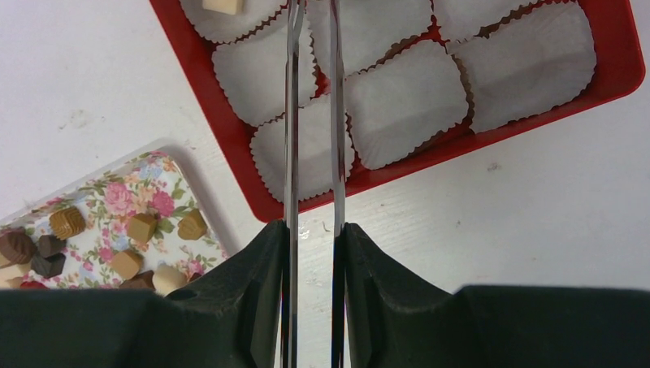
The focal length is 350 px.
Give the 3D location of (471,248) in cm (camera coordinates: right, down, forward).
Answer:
(12.3, 5.5, 29.7)

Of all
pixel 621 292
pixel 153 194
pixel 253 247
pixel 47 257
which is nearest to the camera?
pixel 621 292

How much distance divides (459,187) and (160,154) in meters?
0.257

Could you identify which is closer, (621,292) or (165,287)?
(621,292)

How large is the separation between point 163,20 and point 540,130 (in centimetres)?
27.7

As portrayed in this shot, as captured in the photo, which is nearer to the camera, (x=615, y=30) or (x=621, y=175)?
(x=615, y=30)

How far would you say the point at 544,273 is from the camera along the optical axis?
0.957 feet

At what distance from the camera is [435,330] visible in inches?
1.62

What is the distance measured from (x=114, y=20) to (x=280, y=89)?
0.158m

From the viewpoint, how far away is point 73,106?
1.058 feet

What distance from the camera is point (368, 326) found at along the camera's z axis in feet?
0.226

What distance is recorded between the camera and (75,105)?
12.67 inches

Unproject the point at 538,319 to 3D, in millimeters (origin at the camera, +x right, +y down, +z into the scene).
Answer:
(20, 12, 32)

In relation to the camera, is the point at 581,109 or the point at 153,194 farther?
the point at 153,194

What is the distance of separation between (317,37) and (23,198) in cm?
35.2

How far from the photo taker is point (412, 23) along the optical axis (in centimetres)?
24.4

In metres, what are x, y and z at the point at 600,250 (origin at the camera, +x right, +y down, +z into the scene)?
(0.218, 0.053, 0.279)

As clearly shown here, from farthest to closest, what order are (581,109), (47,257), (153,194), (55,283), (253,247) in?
1. (55,283)
2. (47,257)
3. (153,194)
4. (581,109)
5. (253,247)

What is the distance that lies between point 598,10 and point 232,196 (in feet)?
0.976

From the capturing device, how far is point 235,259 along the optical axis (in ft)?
0.320

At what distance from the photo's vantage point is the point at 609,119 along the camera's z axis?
0.827 feet

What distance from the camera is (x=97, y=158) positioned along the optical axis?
0.334 m

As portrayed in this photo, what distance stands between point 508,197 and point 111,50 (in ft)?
1.163
